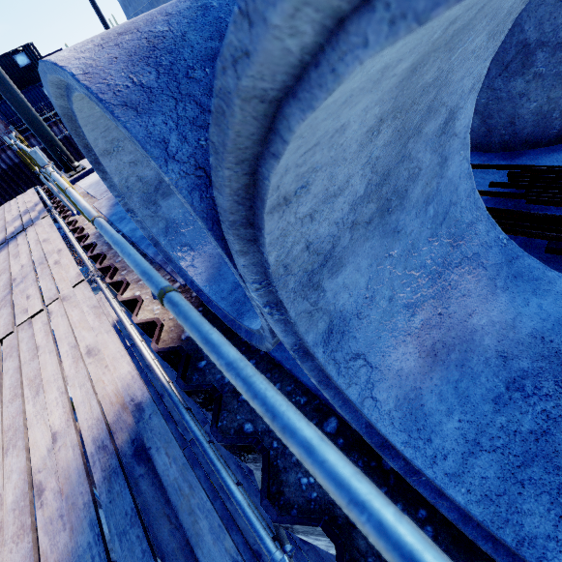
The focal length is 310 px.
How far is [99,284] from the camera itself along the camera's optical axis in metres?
3.80

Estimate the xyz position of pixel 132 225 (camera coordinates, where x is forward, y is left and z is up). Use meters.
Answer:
(4.32, 2.09, 0.76)

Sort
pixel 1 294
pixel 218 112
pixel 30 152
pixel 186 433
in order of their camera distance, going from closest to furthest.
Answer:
pixel 218 112, pixel 30 152, pixel 1 294, pixel 186 433

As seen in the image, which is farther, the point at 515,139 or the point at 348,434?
the point at 515,139

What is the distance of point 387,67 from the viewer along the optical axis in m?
0.54

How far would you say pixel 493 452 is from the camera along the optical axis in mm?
1184

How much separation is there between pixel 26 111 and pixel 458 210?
897 cm

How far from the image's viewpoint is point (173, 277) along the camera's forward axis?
3037 mm

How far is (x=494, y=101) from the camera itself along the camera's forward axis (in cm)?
253

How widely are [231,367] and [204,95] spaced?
969mm

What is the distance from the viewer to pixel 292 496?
1.44m

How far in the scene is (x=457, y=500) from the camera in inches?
43.9

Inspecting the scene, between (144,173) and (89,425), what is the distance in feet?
6.22

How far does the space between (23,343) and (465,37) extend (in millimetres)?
4386

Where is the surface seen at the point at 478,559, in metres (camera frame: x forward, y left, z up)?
(1.13, -0.73, -1.03)

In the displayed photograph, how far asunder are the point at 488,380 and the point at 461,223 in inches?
29.7

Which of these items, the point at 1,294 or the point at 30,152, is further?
the point at 1,294

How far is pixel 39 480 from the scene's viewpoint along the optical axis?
6.70 ft

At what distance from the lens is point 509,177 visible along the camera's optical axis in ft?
7.64

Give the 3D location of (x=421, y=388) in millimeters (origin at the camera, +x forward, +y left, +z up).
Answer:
(1332, -604, -466)

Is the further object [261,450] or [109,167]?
[109,167]

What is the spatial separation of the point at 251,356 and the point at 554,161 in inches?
107

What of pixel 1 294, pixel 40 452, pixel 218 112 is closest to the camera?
pixel 218 112
